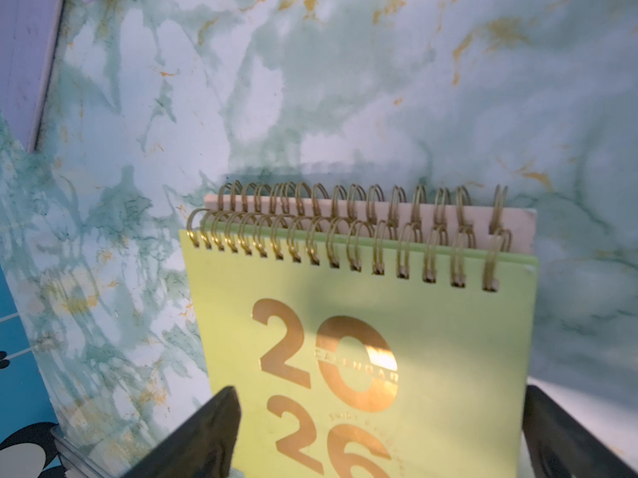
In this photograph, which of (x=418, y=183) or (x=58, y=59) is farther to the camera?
(x=58, y=59)

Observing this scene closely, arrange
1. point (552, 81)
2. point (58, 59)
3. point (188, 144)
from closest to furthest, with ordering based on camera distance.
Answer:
point (552, 81) < point (188, 144) < point (58, 59)

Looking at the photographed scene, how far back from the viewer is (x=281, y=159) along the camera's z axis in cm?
14.2

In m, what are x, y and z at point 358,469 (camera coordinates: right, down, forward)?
(0.018, 0.091, 0.121)

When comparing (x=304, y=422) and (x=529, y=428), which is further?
(x=304, y=422)

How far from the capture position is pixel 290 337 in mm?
124

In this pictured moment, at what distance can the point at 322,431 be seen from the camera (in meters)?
0.127

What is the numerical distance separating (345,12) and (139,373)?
320 mm

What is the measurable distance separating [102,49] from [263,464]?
0.253 meters

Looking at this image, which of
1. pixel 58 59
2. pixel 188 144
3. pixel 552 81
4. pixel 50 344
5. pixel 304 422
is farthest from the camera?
pixel 50 344

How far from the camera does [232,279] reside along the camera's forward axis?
0.138 m

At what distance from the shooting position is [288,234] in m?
0.114

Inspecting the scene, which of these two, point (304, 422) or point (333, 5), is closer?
point (333, 5)

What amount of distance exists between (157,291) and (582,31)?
0.897ft

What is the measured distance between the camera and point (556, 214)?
79 millimetres

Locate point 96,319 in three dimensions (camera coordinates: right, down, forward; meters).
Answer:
(-0.211, 0.073, 0.326)

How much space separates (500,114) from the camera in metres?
0.084

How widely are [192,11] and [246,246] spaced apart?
115 mm

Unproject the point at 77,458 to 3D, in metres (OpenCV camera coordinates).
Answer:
(-0.349, 0.306, 0.506)

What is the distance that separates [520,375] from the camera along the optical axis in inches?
2.86

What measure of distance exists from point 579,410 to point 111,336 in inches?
14.39

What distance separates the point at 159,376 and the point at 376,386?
23.9cm

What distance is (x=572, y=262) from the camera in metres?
0.079
